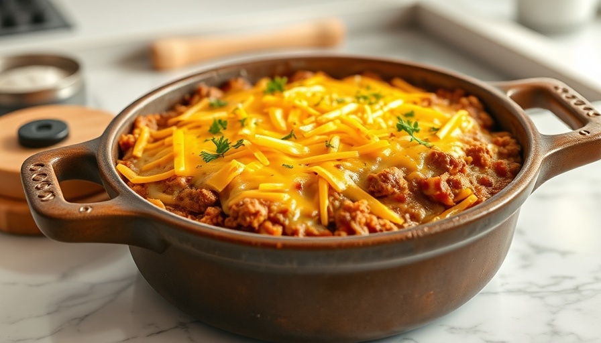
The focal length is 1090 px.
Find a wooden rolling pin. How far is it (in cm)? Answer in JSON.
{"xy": [245, 43], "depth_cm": 105.6}
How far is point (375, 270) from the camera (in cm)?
53.6
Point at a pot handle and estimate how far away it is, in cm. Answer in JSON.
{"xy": [81, 215], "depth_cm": 54.7}
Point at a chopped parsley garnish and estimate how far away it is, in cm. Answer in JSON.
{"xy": [220, 148], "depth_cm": 61.5}
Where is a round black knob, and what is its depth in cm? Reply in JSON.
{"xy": [43, 132], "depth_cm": 70.4}
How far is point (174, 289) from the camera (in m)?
0.577
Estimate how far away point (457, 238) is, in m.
0.536
